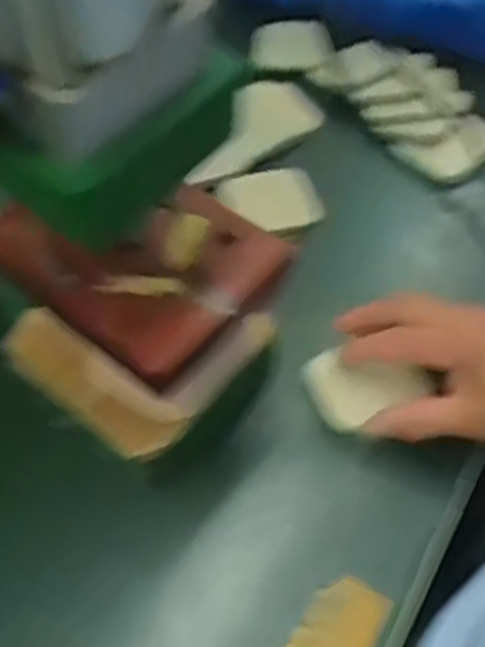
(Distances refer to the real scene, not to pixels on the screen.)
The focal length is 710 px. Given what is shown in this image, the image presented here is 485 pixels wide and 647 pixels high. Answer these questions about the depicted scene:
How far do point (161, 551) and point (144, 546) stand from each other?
1.7 centimetres

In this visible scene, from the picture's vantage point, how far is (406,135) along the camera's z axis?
61.0 centimetres

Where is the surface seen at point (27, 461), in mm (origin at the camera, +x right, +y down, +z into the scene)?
(-168, 107, 545)

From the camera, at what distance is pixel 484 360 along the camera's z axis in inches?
16.19

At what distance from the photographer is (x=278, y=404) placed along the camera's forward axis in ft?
1.635

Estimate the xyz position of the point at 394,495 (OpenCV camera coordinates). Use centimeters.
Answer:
(10.1, 11.4, 47.3)

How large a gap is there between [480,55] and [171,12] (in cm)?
50.0

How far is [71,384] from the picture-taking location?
41.5cm

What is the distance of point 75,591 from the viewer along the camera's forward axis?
546 millimetres

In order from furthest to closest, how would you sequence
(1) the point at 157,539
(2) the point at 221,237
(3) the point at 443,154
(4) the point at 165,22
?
(3) the point at 443,154
(1) the point at 157,539
(2) the point at 221,237
(4) the point at 165,22

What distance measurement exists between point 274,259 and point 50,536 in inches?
13.00

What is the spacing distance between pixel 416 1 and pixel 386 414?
42.7 centimetres

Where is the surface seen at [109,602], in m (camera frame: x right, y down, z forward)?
(-0.105, 0.219, 0.545)

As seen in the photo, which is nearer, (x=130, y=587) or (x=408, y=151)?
(x=130, y=587)

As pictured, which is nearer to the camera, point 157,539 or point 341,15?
point 157,539

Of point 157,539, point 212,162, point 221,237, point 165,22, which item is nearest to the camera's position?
point 165,22

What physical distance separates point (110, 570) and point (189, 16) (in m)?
0.419

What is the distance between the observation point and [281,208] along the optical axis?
23.30 inches

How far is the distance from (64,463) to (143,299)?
23.9 cm

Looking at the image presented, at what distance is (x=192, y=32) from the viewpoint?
0.949ft

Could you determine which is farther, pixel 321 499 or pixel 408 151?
pixel 408 151

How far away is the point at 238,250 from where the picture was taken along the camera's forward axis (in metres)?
0.363

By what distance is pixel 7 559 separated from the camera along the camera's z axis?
54.5 centimetres
